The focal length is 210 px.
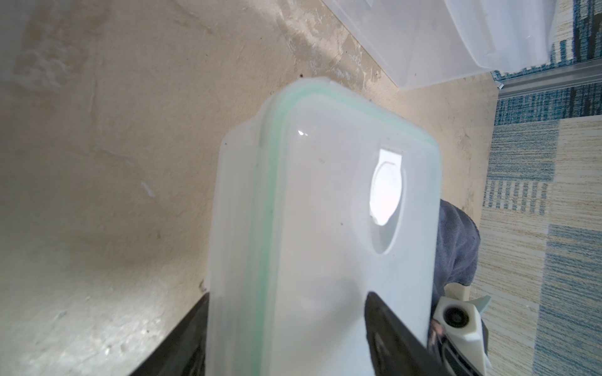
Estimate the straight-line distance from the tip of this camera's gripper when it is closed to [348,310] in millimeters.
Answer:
28

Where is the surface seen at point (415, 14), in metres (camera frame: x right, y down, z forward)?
(0.090, -0.115, 0.153)

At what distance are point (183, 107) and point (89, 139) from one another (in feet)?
0.134

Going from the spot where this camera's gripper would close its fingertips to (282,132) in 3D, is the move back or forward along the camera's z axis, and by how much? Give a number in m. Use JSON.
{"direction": "back", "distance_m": 0.026}

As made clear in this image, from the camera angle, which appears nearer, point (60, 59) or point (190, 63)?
point (60, 59)

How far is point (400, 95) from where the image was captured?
0.236 meters

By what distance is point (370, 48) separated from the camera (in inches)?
7.41

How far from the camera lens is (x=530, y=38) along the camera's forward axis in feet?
0.440

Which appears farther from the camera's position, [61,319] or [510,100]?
[510,100]

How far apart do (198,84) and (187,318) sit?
4.02 inches

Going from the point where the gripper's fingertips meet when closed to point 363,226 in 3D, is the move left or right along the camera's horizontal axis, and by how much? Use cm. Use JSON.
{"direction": "right", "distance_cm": 3.5}

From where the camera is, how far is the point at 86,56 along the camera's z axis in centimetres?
8.8

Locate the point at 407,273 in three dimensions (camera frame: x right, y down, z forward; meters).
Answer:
(0.069, 0.051, 0.126)

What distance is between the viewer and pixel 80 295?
91 mm

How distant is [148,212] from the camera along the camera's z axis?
0.104 meters

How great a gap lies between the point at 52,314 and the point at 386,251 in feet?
0.504

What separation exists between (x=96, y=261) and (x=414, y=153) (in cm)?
16.9

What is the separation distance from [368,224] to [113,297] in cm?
12.5

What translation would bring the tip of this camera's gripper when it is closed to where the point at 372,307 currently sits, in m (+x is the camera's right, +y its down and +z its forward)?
(0.033, -0.002, -0.009)

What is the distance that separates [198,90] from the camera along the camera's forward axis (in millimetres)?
113

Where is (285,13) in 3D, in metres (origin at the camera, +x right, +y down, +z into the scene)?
(-0.004, -0.105, 0.140)

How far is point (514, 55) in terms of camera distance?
14.8cm

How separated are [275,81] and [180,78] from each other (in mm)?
57

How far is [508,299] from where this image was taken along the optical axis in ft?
1.593

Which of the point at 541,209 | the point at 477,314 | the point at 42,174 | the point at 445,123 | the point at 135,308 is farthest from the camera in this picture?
the point at 541,209

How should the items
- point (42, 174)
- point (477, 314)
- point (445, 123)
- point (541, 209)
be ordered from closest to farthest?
point (42, 174) → point (477, 314) → point (445, 123) → point (541, 209)
